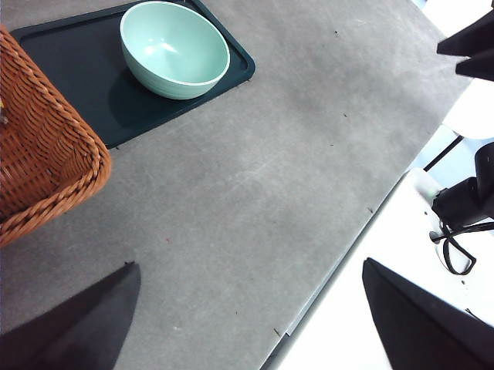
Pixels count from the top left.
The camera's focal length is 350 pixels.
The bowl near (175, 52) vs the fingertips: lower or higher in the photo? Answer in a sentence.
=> The bowl near (175, 52) is higher in the photo.
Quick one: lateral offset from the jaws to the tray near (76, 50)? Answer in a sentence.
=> The TCP must translate sideways to align with the tray near (76, 50), by 19.9 cm left.
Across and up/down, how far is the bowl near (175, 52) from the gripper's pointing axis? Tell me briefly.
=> Move the gripper 9.9 cm left and 7.4 cm up.
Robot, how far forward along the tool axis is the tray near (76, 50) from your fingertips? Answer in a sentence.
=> The approach-axis offset between the TCP and the tray near (76, 50) is 31.8 cm.
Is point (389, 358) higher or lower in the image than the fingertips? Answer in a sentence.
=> In the image, point (389, 358) appears lower than the fingertips.
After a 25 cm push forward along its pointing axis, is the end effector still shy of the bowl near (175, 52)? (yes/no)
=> Yes
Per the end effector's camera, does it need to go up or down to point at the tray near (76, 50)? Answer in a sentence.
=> For pointing at the tray near (76, 50), the required shift in the wrist image is up.
